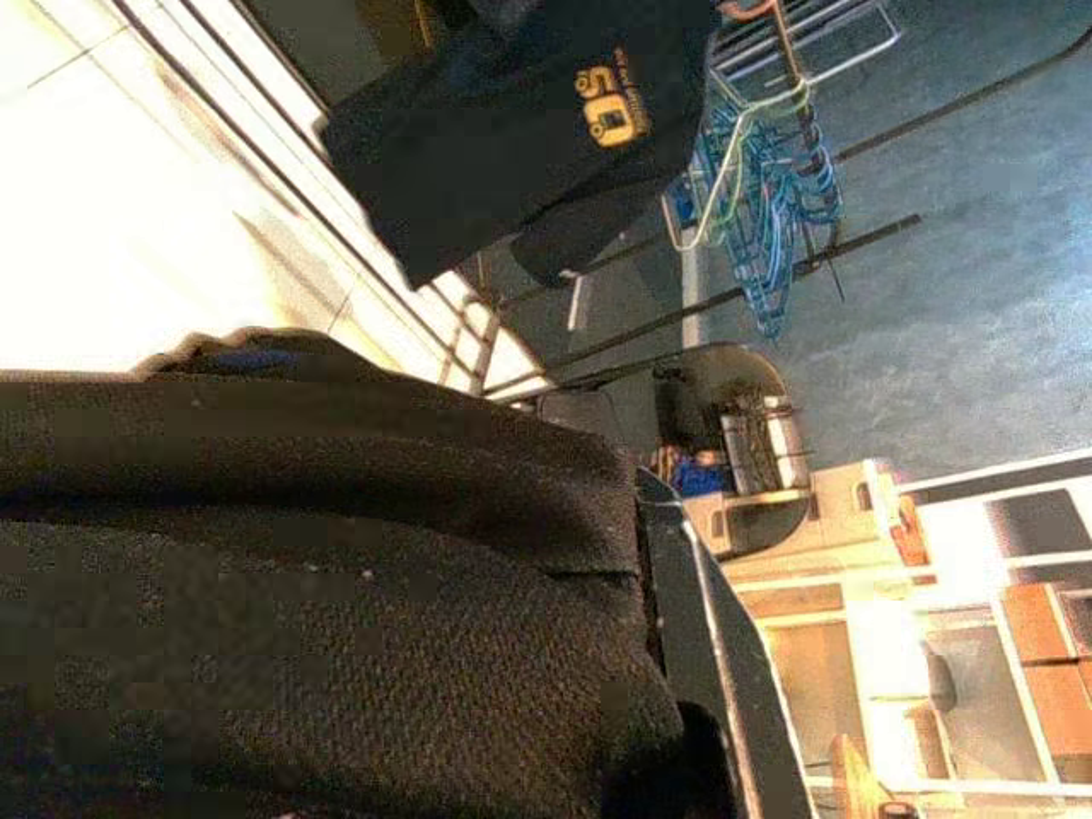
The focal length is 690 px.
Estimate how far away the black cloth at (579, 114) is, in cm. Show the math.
Actual size ≈ 52.3 cm
Opposite edges: (377, 234), (705, 40)
Size in the image = √((705 - 377)² + (234 - 40)²) = 381 px
Distance = focal length · actual size / size in the image = 690 · 52.3 / 381 = 94.7 cm
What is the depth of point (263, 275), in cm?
110.9
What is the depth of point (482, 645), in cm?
6.1
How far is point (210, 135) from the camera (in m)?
1.064
